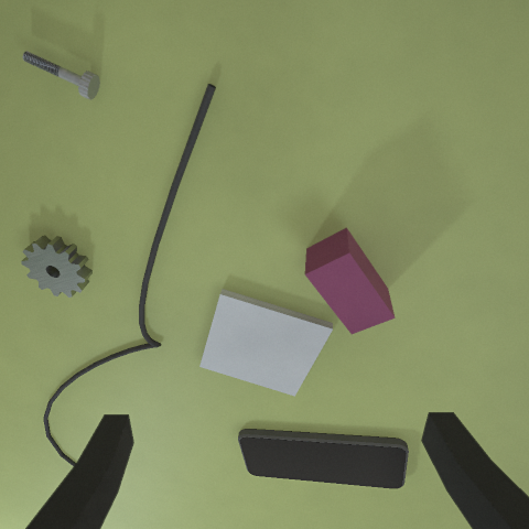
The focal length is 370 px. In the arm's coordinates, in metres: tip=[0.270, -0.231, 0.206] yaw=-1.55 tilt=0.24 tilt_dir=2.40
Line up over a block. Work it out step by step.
Block: at (348, 282)
Spot straight below the gripper: (295, 255)
Offset right in the picture: about 0.028 m
Offset up in the picture: about 0.003 m
Picture right, in the arm's axes = (cos(yaw), sin(yaw)) = (cos(-1.55), sin(-1.55)) = (0.021, -1.000)
Picture up, in the arm's axes = (-sin(yaw), cos(yaw)) = (1.000, 0.021)
Move = offset right * picture right + offset up * picture up = 0.028 * (0.021, -1.000) + 0.003 * (1.000, 0.021) = (0.004, -0.028) m
Target = tip + move = (0.270, -0.231) + (0.004, -0.028) = (0.274, -0.259) m
Length of the move = sqrt(0.004^2 + (-0.028)^2) = 0.028 m
Lined up before moving (within 0.02 m)? 0.028 >= 0.02, so no
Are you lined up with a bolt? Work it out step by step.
Bolt: at (85, 82)
Spot straight below the gripper: (295, 255)
Offset right in the picture: about -0.103 m
Offset up in the picture: about 0.094 m
Picture right, in the arm's axes = (cos(yaw), sin(yaw)) = (cos(-1.55), sin(-1.55)) = (0.021, -1.000)
Picture up, in the arm's axes = (-sin(yaw), cos(yaw)) = (1.000, 0.021)
Move = offset right * picture right + offset up * picture up = -0.103 * (0.021, -1.000) + 0.094 * (1.000, 0.021) = (0.092, 0.105) m
Target = tip + move = (0.270, -0.231) + (0.092, 0.105) = (0.362, -0.126) m
Length of the move = sqrt(0.092^2 + 0.105^2) = 0.140 m
Lined up (within 0.02 m)? 0.140 >= 0.02, so no
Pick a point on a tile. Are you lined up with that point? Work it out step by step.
Tile: at (263, 343)
Spot straight below the gripper: (295, 255)
Offset right in the picture: about -0.017 m
Offset up in the picture: about -0.070 m
Picture right, in the arm's axes = (cos(yaw), sin(yaw)) = (cos(-1.55), sin(-1.55)) = (0.021, -1.000)
Picture up, in the arm's axes = (-sin(yaw), cos(yaw)) = (1.000, 0.021)
Move = offset right * picture right + offset up * picture up = -0.017 * (0.021, -1.000) + (-0.070) * (1.000, 0.021) = (-0.070, 0.016) m
Target = tip + move = (0.270, -0.231) + (-0.070, 0.016) = (0.200, -0.215) m
Length of the move = sqrt((-0.070)^2 + 0.016^2) = 0.072 m
Lined up (within 0.02 m)? 0.072 >= 0.02, so no
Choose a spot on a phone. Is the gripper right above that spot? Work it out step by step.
Phone: at (325, 457)
Spot straight below the gripper: (295, 255)
Offset right in the picture: about 0.039 m
Offset up in the picture: about -0.198 m
Picture right, in the arm's axes = (cos(yaw), sin(yaw)) = (cos(-1.55), sin(-1.55)) = (0.021, -1.000)
Picture up, in the arm's axes = (-sin(yaw), cos(yaw)) = (1.000, 0.021)
Move = offset right * picture right + offset up * picture up = 0.039 * (0.021, -1.000) + (-0.198) * (1.000, 0.021) = (-0.197, -0.043) m
Target = tip + move = (0.270, -0.231) + (-0.197, -0.043) = (0.073, -0.274) m
Length of the move = sqrt((-0.197)^2 + (-0.043)^2) = 0.202 m
Lined up (within 0.02 m)? 0.202 >= 0.02, so no
